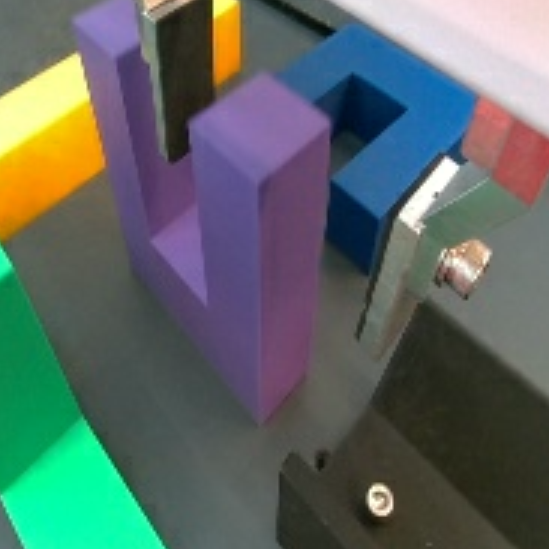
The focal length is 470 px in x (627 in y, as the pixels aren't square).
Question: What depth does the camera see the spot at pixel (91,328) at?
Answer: 22.3 centimetres

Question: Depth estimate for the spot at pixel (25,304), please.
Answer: 11.6 centimetres

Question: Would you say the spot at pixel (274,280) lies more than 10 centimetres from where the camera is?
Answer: Yes

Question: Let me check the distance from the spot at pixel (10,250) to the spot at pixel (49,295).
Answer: 3.8 centimetres

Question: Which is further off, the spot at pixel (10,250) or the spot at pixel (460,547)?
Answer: The spot at pixel (10,250)

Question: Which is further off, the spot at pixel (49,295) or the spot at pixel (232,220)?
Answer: The spot at pixel (49,295)

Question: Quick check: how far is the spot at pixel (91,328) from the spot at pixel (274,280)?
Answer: 11.5 centimetres

